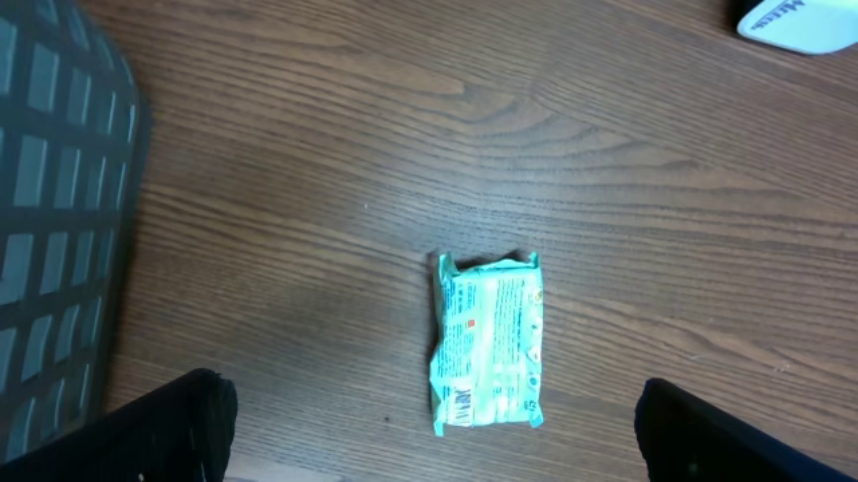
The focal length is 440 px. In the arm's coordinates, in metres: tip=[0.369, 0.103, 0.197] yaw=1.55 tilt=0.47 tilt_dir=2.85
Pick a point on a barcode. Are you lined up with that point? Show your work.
Barcode: pixel (463, 415)
Where the gripper would land: (387, 290)
Offset right in the picture ~ 0.051 m
Offset up in the picture ~ -0.083 m
Picture right, in the arm's axes = (cos(yaw), sin(yaw)) = (cos(1.55), sin(1.55)) = (0.021, 1.000)
Picture up, in the arm's axes = (-sin(yaw), cos(yaw)) = (-1.000, 0.021)
Move = offset right * picture right + offset up * picture up = 0.051 * (0.021, 1.000) + (-0.083) * (-1.000, 0.021) = (0.084, 0.049) m
Goal = tip + move = (0.369, 0.103) + (0.084, 0.049) = (0.453, 0.152) m
Distance to move = sqrt(0.084**2 + 0.049**2) = 0.097 m
Lined up (within 0.02 m)? 0.097 >= 0.02, so no
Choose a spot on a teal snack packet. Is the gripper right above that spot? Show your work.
Teal snack packet: pixel (487, 359)
Where the gripper would land: (387, 290)
Offset right in the picture ~ 0.065 m
Offset up in the picture ~ -0.043 m
Picture right, in the arm's axes = (cos(yaw), sin(yaw)) = (cos(1.55), sin(1.55)) = (0.021, 1.000)
Picture up, in the arm's axes = (-sin(yaw), cos(yaw)) = (-1.000, 0.021)
Move = offset right * picture right + offset up * picture up = 0.065 * (0.021, 1.000) + (-0.043) * (-1.000, 0.021) = (0.044, 0.064) m
Goal = tip + move = (0.369, 0.103) + (0.044, 0.064) = (0.413, 0.167) m
Distance to move = sqrt(0.044**2 + 0.064**2) = 0.078 m
Lined up (within 0.02 m)? 0.078 >= 0.02, so no
